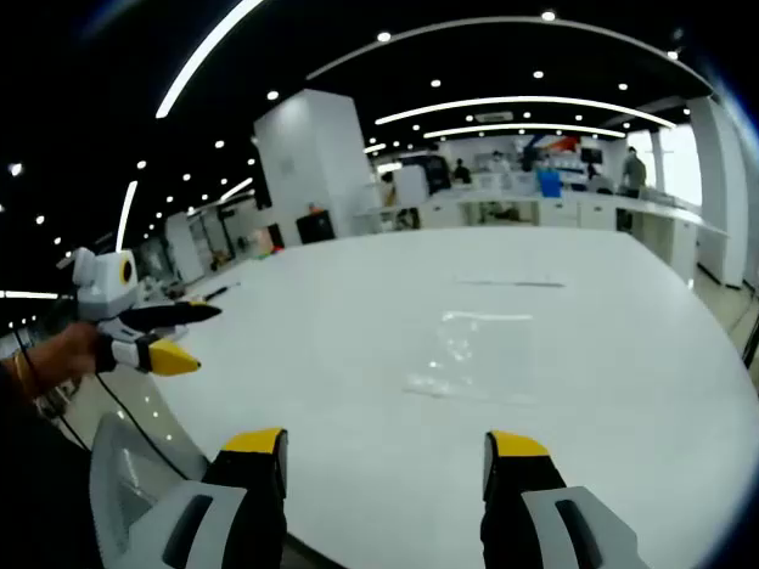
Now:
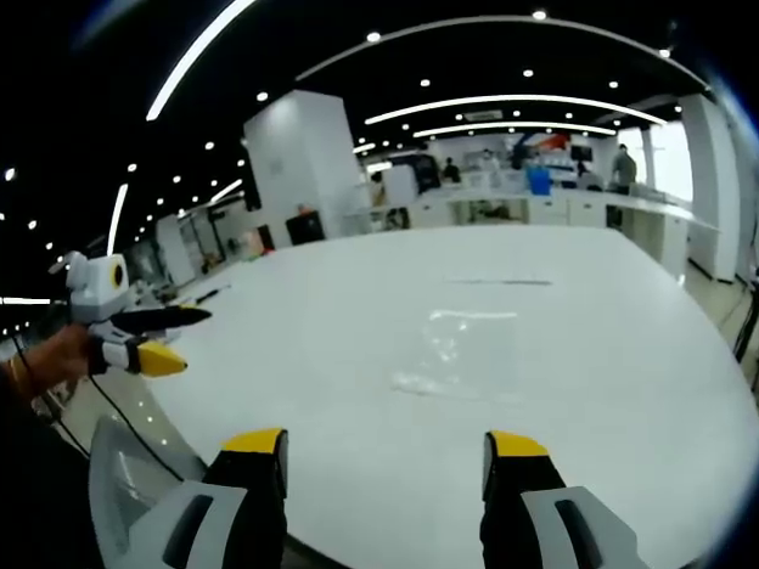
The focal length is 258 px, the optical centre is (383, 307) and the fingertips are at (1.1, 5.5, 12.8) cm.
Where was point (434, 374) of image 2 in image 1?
[444, 375]
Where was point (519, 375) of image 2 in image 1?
[531, 376]
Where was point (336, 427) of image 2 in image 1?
[344, 427]
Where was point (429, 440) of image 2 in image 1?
[439, 442]
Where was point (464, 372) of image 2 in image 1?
[475, 373]
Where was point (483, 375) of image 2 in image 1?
[495, 376]
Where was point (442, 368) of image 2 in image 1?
[453, 369]
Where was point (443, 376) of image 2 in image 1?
[454, 377]
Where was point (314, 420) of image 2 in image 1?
[321, 419]
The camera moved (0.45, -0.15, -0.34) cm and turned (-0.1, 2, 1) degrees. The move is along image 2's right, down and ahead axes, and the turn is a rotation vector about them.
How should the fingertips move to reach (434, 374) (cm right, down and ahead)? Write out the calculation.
Match in image 1: (444, 375)
Lens distortion: small
With the camera's turn undone = (444, 375) rotated by (0.1, -2, -1) degrees = (436, 373)
Parallax in x = 436 - 434 = 2 px, too small to triangulate
Estimated depth ≈ 34.5 cm
Right of the camera ≈ 7.1 cm
Down from the camera ≈ 9.3 cm
From the fingertips = (right, down, depth) - fingertips = (7.1, 9.3, 34.5) - (1.1, 5.5, 12.8) = (6.0, 3.8, 21.7) cm
Between the fingers? no
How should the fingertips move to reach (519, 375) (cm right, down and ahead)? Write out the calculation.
Match in image 1: (531, 376)
Lens distortion: too large to triangulate
Estimated depth ≈ 30.2 cm
Right of the camera ≈ 18.2 cm
Down from the camera ≈ 9.0 cm
From the fingertips = (right, down, depth) - fingertips = (18.2, 9.0, 30.2) - (1.1, 5.5, 12.8) = (17.1, 3.5, 17.4) cm
Between the fingers? no
